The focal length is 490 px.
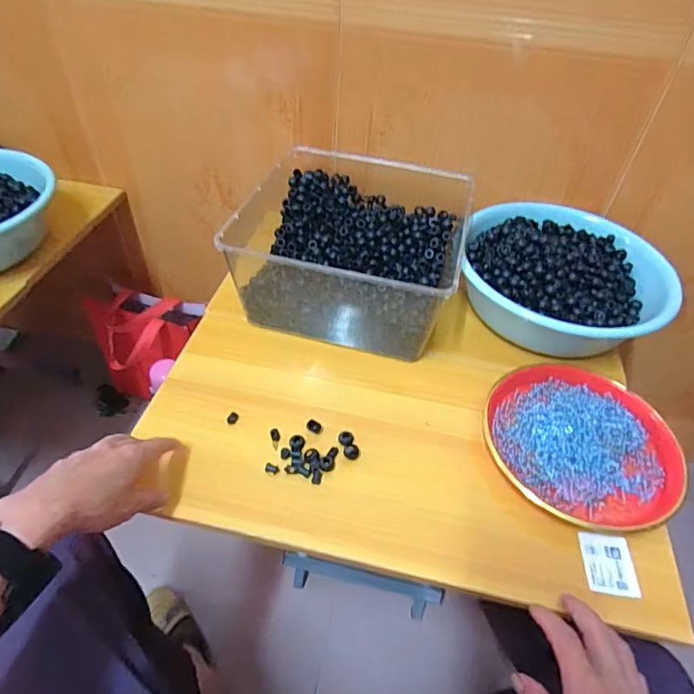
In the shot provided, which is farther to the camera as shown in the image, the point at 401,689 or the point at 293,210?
the point at 401,689

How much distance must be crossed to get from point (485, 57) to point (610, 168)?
0.240 meters

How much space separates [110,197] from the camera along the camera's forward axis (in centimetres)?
86.5

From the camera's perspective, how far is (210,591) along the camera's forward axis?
96.0 centimetres

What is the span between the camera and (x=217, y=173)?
84.7cm

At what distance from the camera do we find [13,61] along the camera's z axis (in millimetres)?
764

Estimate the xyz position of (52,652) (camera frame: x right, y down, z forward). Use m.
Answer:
(-0.269, 0.280, 0.446)

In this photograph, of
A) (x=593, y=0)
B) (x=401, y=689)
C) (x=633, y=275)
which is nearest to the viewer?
(x=593, y=0)

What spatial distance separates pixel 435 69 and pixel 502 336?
0.381 meters

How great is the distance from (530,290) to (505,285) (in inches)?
1.34

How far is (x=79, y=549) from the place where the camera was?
49.3 centimetres

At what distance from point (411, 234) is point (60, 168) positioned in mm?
634

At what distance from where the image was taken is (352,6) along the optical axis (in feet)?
2.054

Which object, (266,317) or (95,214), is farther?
(95,214)

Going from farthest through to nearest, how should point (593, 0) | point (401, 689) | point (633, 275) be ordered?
point (401, 689) → point (633, 275) → point (593, 0)

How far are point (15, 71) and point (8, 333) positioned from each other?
66.4 centimetres

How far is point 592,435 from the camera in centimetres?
57.0

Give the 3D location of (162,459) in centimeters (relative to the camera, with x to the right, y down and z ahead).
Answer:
(-20.5, 12.5, 54.1)

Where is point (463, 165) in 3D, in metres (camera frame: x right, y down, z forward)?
(0.178, -0.279, 0.758)

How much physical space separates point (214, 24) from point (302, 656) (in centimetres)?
98.5

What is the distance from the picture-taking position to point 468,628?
853 millimetres

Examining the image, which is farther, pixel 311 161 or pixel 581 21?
pixel 311 161

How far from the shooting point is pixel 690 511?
99.7 cm
